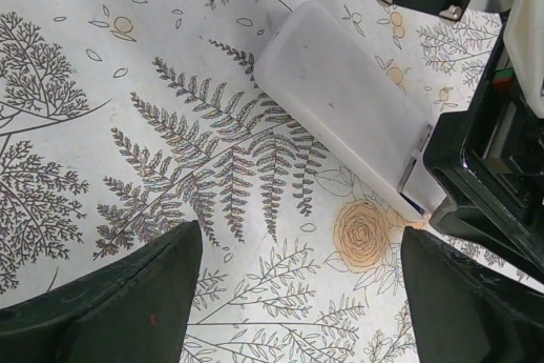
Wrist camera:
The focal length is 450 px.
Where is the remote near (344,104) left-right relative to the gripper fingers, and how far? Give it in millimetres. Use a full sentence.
Relative to the jaws, the side-to-side position of the remote near (344,104) is 20 mm to the right.
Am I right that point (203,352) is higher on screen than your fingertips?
No.
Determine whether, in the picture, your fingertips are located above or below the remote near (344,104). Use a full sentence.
The fingertips appear below the remote near (344,104) in the picture.
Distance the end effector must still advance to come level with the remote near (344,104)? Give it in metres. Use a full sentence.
Along where the gripper points, the separation between its tips and the remote near (344,104) is 0.098 m.
